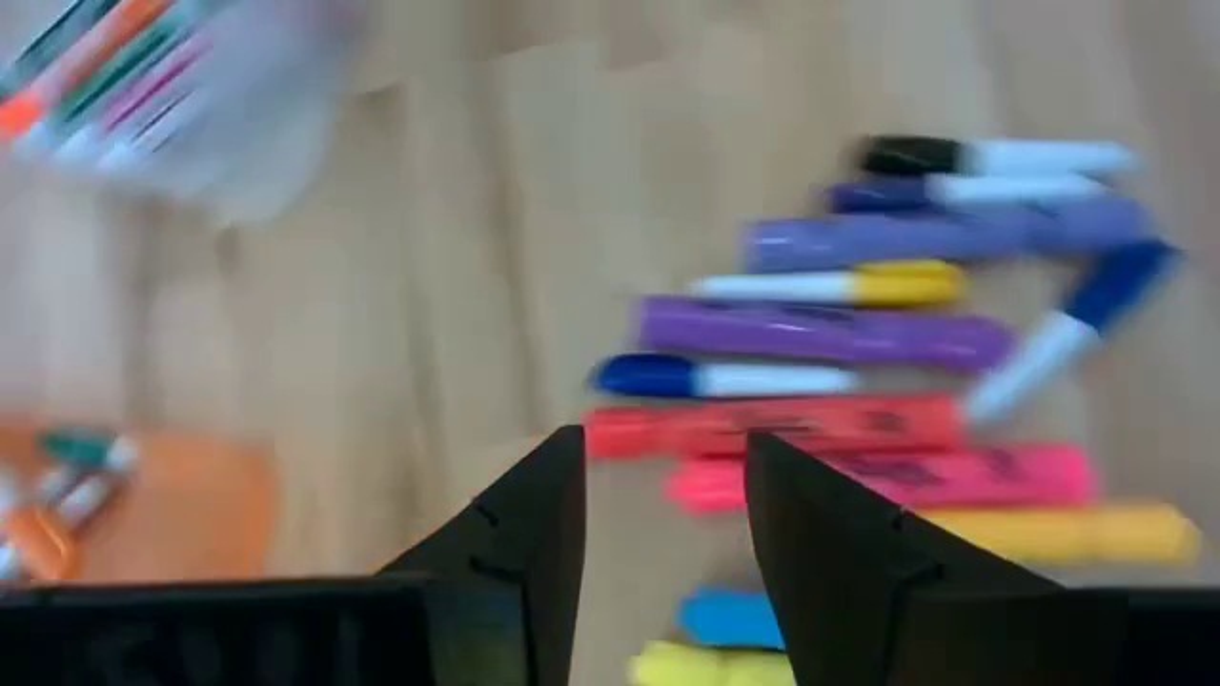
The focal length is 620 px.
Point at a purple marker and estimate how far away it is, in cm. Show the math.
Location: (955, 342)
Edge pixels: (640, 322), (1009, 346)
Apparent size = √((1009 - 640)² + (346 - 322)²) = 370 px
Actual size ≈ 11.2 cm
Distance = focal length × actual size / apparent size = 620 × 11.2 / 370 = 18.8 cm
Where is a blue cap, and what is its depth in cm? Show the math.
Location: (1129, 267)
Edge pixels: (1081, 319), (1155, 240)
Apparent size = √((1155 - 1081)² + (319 - 240)²) = 108 px
Actual size ≈ 3.4 cm
Distance = focal length × actual size / apparent size = 620 × 3.4 / 108 = 19.5 cm
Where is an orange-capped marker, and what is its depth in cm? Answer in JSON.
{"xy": [879, 422], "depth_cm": 18.6}
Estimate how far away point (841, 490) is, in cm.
8.0
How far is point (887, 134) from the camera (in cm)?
21.3
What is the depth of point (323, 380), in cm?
23.6
